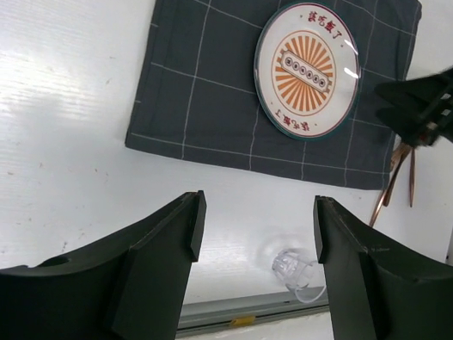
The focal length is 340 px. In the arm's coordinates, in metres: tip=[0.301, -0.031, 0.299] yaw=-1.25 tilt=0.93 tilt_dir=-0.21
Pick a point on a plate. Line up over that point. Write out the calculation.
Plate: pixel (306, 65)
Going straight down, the gripper lands at: (124, 153)
Gap right in the picture ≈ 0.257 m
Gap up in the picture ≈ 0.123 m
Picture right, in the arm's axes = (cos(yaw), sin(yaw)) = (cos(-1.25), sin(-1.25)) = (0.315, -0.949)
Picture up, in the arm's axes = (-sin(yaw), cos(yaw)) = (0.949, 0.315)
Move = gap right × picture right + gap up × picture up = 0.257 × (0.315, -0.949) + 0.123 × (0.949, 0.315) = (0.198, -0.205) m
New position = tip + move = (0.301, -0.031) + (0.198, -0.205) = (0.499, -0.236) m
Distance to move = √(0.198² + (-0.205)²) = 0.285 m
Lined up before moving (within 0.02 m)? 0.285 ≥ 0.02, so no
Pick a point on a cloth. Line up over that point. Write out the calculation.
Cloth: pixel (198, 113)
Going straight down, the gripper lands at: (124, 153)
Gap right in the picture ≈ 0.089 m
Gap up in the picture ≈ 0.048 m
Picture right, in the arm's axes = (cos(yaw), sin(yaw)) = (cos(-1.25), sin(-1.25)) = (0.315, -0.949)
Picture up, in the arm's axes = (-sin(yaw), cos(yaw)) = (0.949, 0.315)
Move = gap right × picture right + gap up × picture up = 0.089 × (0.315, -0.949) + 0.048 × (0.949, 0.315) = (0.074, -0.069) m
New position = tip + move = (0.301, -0.031) + (0.074, -0.069) = (0.375, -0.100) m
Distance to move = √(0.074² + (-0.069)²) = 0.101 m
Lined up before moving (within 0.02 m)? 0.101 ≥ 0.02, so no
